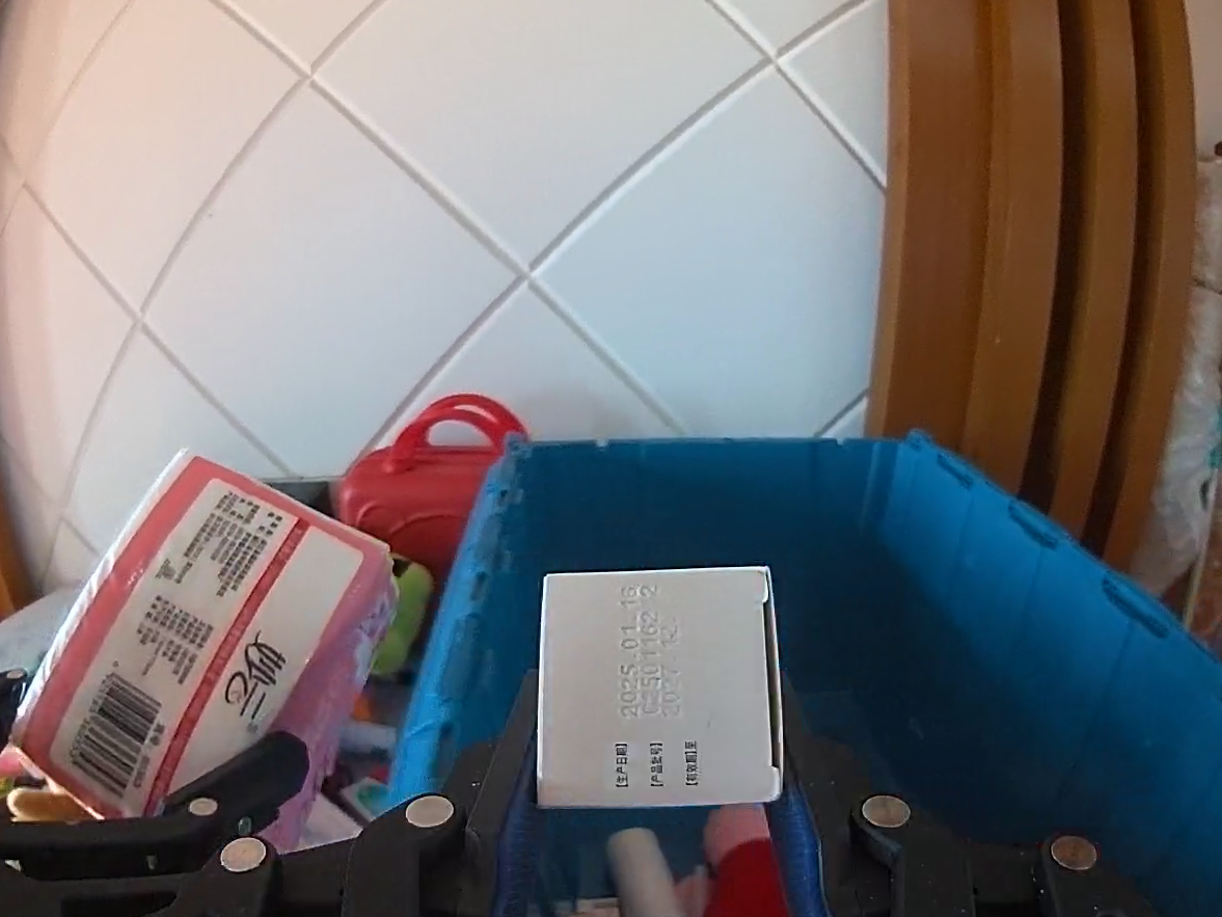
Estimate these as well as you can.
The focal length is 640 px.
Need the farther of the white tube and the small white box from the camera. The white tube.
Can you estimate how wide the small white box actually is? Approx. 34 mm.
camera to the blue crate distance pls Approx. 443 mm.
